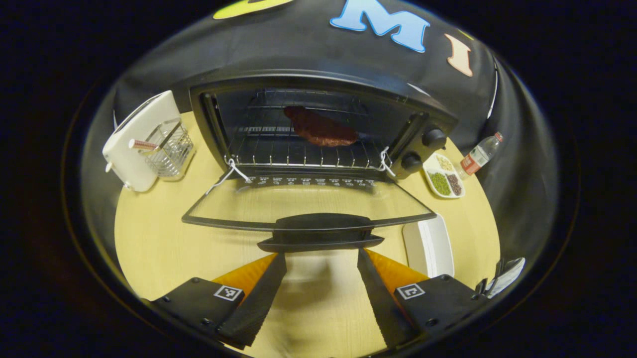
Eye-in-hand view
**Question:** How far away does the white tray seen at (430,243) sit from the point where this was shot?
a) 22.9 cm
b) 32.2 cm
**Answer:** a)

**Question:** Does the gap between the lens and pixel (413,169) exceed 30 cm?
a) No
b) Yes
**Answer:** a)

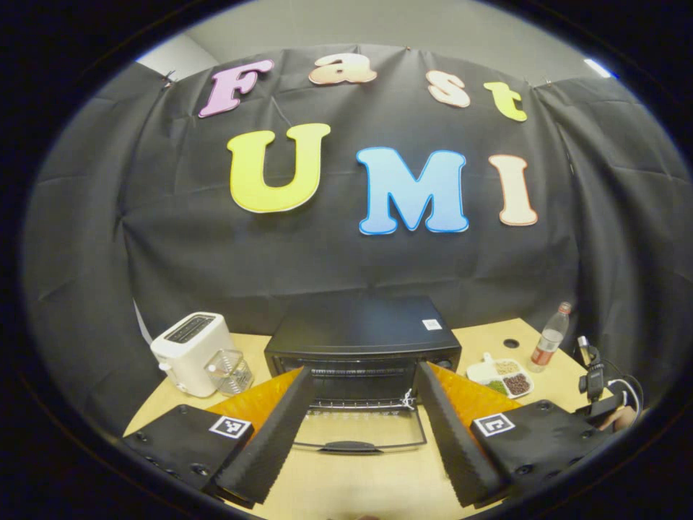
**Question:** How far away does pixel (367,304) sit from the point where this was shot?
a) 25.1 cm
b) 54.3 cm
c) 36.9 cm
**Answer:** b)

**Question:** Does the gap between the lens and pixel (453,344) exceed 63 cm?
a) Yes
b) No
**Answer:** b)

